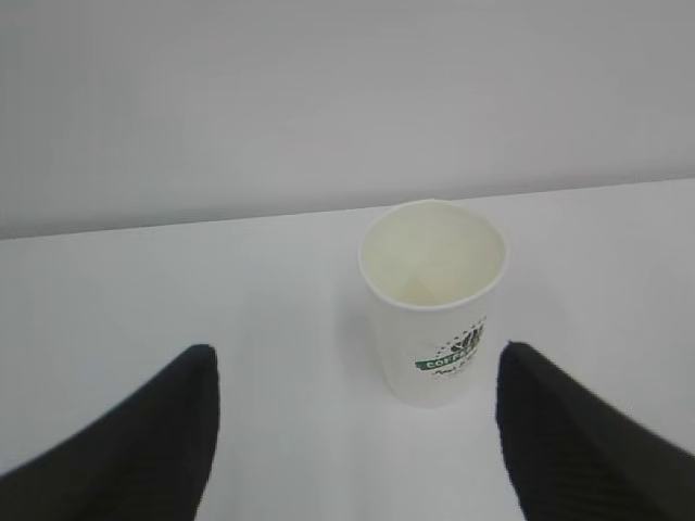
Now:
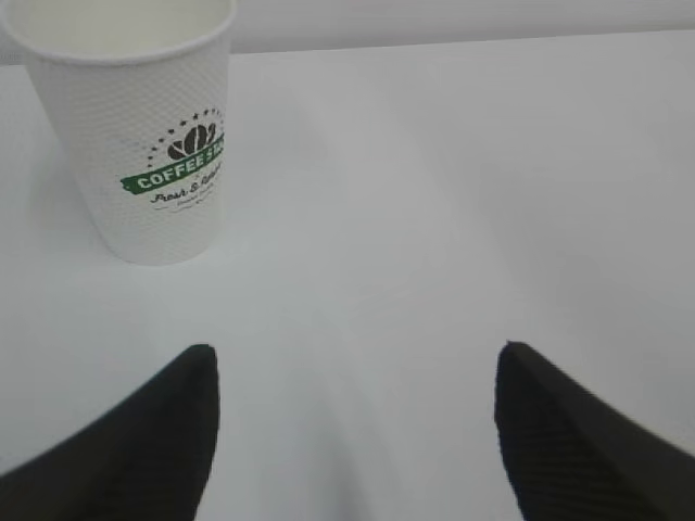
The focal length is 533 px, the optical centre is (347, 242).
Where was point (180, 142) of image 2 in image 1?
[460, 342]
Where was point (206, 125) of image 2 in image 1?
[478, 327]
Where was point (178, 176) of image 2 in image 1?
[454, 360]
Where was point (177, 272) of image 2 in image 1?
[439, 418]
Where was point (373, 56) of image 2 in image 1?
[605, 200]
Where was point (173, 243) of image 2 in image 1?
[439, 397]
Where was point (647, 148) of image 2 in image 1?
out of view
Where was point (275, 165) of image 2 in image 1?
[514, 319]
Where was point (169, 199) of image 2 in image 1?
[444, 372]
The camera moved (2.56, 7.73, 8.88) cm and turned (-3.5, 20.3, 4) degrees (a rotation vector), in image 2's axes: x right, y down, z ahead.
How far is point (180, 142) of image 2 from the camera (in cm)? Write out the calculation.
Same point in image 1: (460, 342)
Lens distortion: small
With the camera's turn undone = (460, 342) rotated by (3.5, -20.3, -4) degrees = (274, 306)
Disparity in y = 306 - 142 = 164 px
Pixels from centre = 306 - 242 = 64 px
Depth = (focal length * move down - pixels from centre * move ahead) / disparity = (533 * 7.73 - 64 * 8.88) / 164 = (4120.09 - 568.32) / 164 = 3551.77 / 164 = 21.7 cm
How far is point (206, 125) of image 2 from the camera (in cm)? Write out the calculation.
Same point in image 1: (478, 327)
Lens distortion: small
With the camera's turn undone = (478, 327) rotated by (3.5, -20.3, -4) degrees = (290, 289)
Disparity in y = 289 - 125 = 164 px
Pixels from centre = 289 - 242 = 47 px
Depth = (focal length * move down - pixels from centre * move ahead) / disparity = (533 * 7.73 - 47 * 8.88) / 164 = (4120.09 - 417.36) / 164 = 3702.73 / 164 = 22.6 cm
